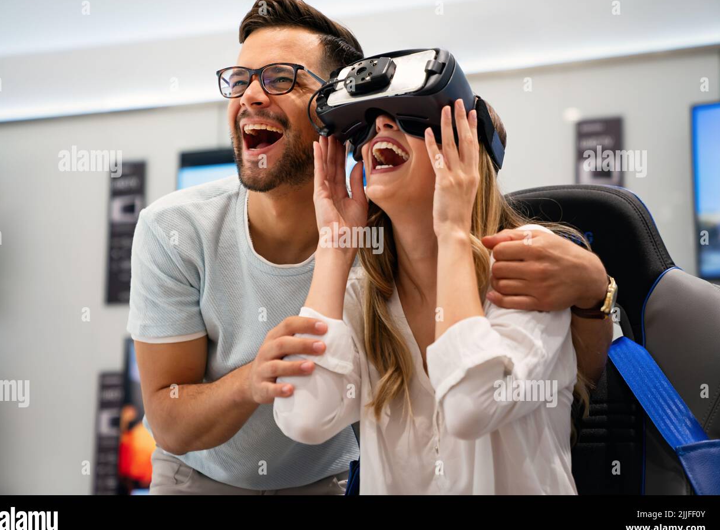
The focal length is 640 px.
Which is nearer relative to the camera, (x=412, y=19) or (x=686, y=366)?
(x=686, y=366)

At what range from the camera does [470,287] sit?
88 centimetres

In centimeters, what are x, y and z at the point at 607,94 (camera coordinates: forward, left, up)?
(272, -104, 72)

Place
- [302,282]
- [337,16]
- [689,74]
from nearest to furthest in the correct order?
[302,282]
[689,74]
[337,16]

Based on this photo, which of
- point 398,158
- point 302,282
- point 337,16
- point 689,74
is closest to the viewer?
point 398,158

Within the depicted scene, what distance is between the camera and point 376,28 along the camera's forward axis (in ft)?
10.1

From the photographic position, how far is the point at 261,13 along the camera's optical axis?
148 centimetres

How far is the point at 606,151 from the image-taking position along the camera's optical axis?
2.69 meters

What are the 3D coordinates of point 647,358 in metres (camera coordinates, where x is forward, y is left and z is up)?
(1.08, -0.48, -0.16)

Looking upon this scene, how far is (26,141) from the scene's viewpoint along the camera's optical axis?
3.69 meters

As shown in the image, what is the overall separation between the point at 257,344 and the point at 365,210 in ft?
1.32

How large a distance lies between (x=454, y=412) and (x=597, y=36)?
96.0 inches

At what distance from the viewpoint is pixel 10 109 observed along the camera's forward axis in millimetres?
3735

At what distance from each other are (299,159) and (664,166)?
1.86 metres

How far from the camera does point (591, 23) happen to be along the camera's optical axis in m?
2.78

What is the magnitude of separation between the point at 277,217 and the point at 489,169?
0.51 m

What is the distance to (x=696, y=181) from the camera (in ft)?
8.34

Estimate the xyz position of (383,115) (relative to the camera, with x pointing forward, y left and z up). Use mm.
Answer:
(996, -36, 232)

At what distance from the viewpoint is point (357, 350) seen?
1.03 meters

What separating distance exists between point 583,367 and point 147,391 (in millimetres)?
882

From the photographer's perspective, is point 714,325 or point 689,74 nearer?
point 714,325

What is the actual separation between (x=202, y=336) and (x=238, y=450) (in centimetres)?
26

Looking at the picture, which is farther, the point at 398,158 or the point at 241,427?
the point at 241,427
